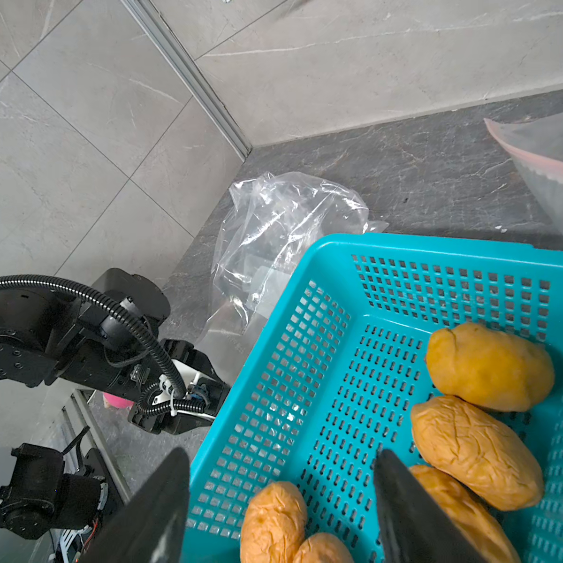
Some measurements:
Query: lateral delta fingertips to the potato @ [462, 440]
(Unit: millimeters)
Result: right 124
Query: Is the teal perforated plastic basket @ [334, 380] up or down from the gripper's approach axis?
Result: down
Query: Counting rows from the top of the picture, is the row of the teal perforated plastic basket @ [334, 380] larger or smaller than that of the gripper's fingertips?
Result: smaller
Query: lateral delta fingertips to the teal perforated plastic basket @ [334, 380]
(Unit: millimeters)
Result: right 55
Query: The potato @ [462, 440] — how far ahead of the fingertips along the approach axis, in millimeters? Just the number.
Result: 91
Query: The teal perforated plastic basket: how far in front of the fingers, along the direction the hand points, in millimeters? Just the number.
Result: 220
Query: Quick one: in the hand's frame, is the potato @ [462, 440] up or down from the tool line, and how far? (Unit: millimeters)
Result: down 105
